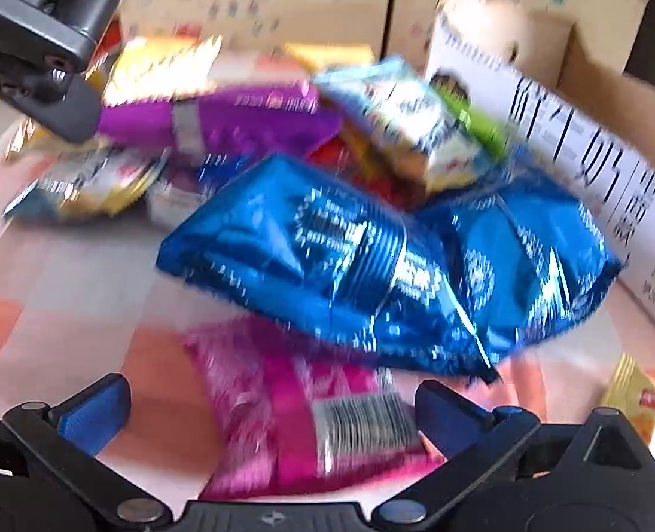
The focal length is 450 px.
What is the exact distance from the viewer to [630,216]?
0.19 meters

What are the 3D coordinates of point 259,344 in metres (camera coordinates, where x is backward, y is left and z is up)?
(-0.140, 0.021, -0.025)

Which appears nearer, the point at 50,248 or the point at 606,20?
the point at 50,248

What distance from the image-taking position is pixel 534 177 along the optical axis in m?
0.17

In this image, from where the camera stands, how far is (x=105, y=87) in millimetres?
158

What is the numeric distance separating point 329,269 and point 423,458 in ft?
0.22

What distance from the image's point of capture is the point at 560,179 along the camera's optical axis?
231 mm

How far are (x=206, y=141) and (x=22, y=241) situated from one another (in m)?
0.12

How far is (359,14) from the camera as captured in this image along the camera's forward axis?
36.3cm

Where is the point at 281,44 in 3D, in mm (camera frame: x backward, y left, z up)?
(-388, 39, 213)

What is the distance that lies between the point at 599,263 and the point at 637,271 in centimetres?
7.6

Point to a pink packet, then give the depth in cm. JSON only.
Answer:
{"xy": [316, 407], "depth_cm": 12.2}

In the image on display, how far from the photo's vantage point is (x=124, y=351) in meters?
0.15

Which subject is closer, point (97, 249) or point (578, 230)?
point (578, 230)

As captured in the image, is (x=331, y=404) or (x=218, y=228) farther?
(x=331, y=404)

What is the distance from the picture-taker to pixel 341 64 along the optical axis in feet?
0.72

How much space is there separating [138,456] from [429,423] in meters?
0.09

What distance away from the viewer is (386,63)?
0.754 feet
